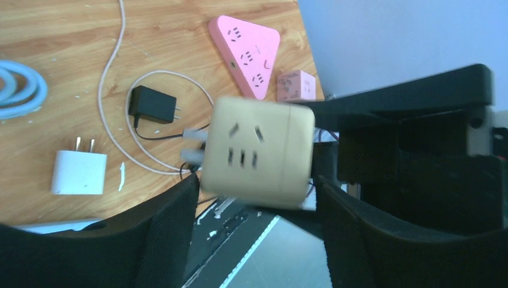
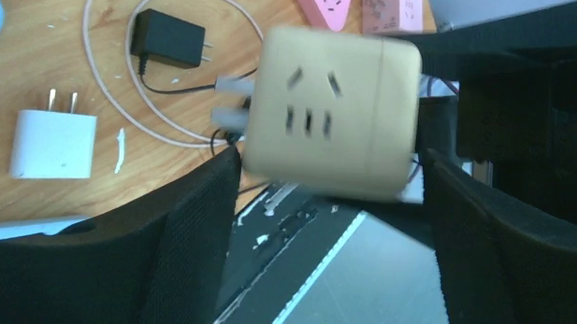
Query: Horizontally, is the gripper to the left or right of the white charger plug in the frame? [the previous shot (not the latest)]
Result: Right
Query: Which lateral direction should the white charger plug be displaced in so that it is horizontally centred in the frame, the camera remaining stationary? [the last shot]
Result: Right
